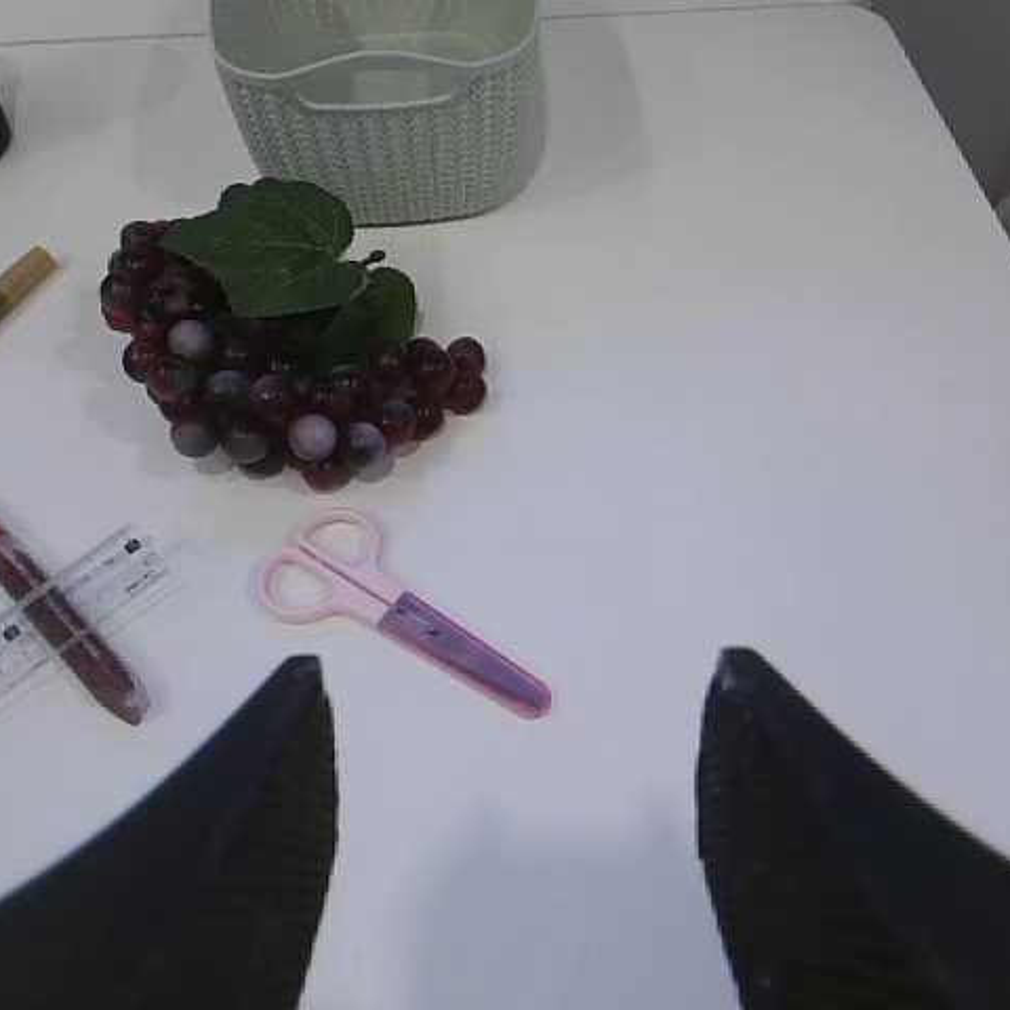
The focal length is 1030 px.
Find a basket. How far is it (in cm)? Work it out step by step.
Position in the image: (375, 97)
Opposite edges: (234, 113), (543, 113)
Apparent span = 543 - 234 = 309 px
Actual span ≈ 14.5 cm
Distance = focal length · actual span / apparent span = 1030 · 14.5 / 309 = 48.3 cm
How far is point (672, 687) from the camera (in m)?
0.364
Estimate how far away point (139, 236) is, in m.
0.425
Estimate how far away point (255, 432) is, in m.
0.400
